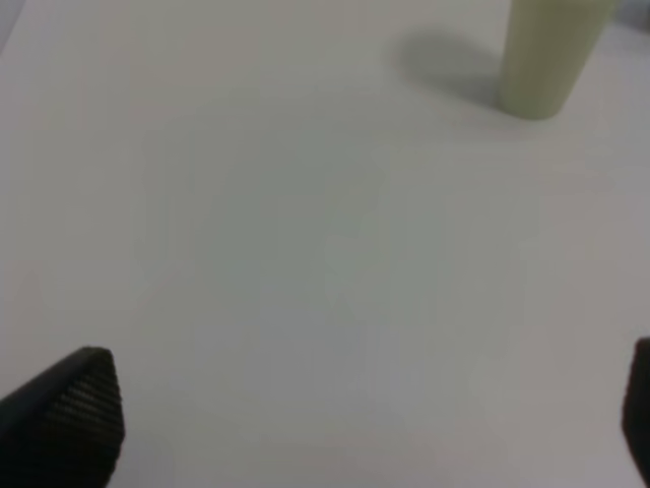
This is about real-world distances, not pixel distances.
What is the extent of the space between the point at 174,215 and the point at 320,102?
5.47 inches

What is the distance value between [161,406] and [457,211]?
0.211 m

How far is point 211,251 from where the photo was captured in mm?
377

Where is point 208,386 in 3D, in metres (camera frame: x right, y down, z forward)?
(-0.064, 0.073, 0.323)

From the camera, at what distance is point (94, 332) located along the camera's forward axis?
34.2 cm

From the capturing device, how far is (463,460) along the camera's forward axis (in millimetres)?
301

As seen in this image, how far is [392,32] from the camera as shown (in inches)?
19.73

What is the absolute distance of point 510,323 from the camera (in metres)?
0.347

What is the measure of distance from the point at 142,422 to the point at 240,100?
0.245 meters

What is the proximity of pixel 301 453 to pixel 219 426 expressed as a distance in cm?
4.3

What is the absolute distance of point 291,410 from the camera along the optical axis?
1.035 feet

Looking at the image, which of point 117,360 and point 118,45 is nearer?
point 117,360

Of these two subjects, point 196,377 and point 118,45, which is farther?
point 118,45

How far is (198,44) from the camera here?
493 millimetres

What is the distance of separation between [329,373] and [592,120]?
0.267 metres

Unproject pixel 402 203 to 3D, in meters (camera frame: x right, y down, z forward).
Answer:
(0.047, -0.028, 0.398)

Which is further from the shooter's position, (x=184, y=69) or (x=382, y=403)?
(x=184, y=69)

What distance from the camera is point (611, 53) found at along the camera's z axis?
0.484 metres

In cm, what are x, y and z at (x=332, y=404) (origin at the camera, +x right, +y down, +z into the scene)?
(0.1, 8.0, 31.8)

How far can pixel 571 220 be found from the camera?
0.389m

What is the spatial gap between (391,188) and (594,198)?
0.129m
